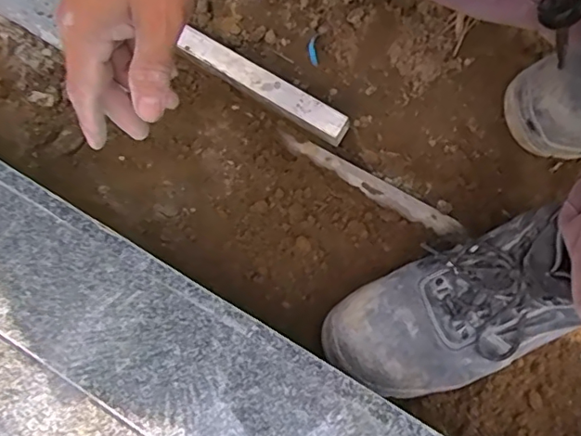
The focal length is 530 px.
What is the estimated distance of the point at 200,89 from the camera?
578 millimetres

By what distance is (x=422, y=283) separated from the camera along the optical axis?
454 mm

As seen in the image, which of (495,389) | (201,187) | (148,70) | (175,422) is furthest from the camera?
(201,187)

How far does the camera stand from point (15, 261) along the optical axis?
0.382 m

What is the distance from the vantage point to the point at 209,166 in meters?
0.551

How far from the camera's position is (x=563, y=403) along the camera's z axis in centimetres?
47.1

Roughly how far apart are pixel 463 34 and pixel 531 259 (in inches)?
11.31

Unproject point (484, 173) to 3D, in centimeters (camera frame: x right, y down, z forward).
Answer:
(20.2, -4.6, 55.3)

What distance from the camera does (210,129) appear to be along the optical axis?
570 mm

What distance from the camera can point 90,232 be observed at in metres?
0.390

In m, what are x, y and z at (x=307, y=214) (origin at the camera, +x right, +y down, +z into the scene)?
(0.017, -0.003, 0.525)

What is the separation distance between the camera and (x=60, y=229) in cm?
39.2

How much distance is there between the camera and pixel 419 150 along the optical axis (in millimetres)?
566

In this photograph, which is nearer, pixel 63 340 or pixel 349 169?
pixel 63 340

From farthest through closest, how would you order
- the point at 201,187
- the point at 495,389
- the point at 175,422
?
the point at 201,187
the point at 495,389
the point at 175,422

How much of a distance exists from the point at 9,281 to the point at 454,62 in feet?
1.534

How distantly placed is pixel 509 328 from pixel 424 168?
197 mm

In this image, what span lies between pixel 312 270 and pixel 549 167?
275mm

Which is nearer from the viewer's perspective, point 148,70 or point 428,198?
point 148,70

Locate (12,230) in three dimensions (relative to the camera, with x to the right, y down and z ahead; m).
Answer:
(-0.205, 0.009, 0.391)

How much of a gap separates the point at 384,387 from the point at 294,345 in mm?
128

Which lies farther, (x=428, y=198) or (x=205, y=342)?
(x=428, y=198)

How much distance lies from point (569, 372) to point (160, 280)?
37.5 centimetres
